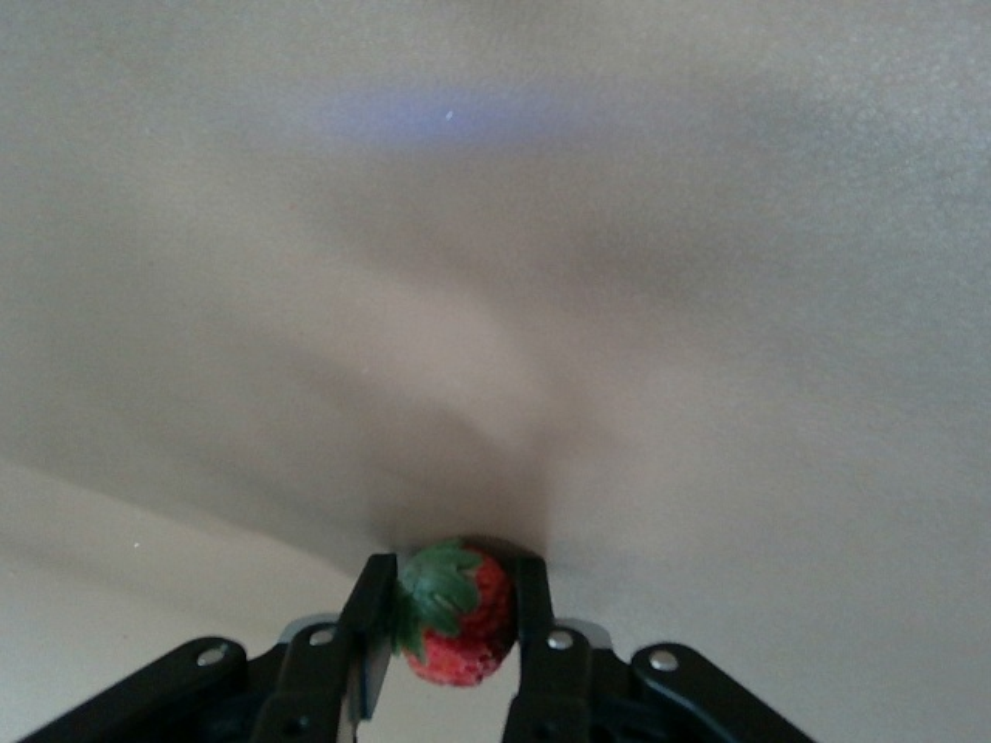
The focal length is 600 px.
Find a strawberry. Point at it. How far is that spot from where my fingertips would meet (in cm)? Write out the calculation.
Where the fingertips would meet: pixel (459, 592), depth: about 16.4 cm
Strawberry: pixel (456, 607), depth: about 13.6 cm
Forward = object depth - fingertip depth = 13.6 - 16.4 = -2.8 cm
Right of the fingertips: about 0.1 cm
Down from the fingertips: about -0.7 cm
Total distance = sqrt(forward^2 + right^2 + down^2) = sqrt((-2.8)^2 + 0.1^2 + (-0.7)^2) = 2.9 cm
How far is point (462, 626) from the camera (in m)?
0.135
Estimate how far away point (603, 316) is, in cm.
12.1
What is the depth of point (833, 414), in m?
0.126
